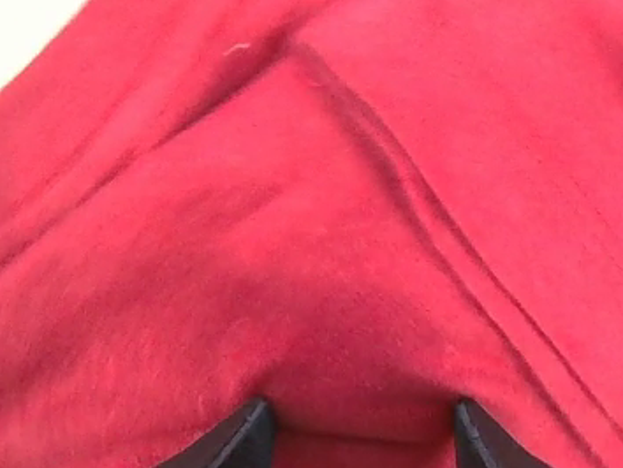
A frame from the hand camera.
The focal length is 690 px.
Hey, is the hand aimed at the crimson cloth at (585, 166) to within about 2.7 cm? no
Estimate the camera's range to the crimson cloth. 13.8 cm
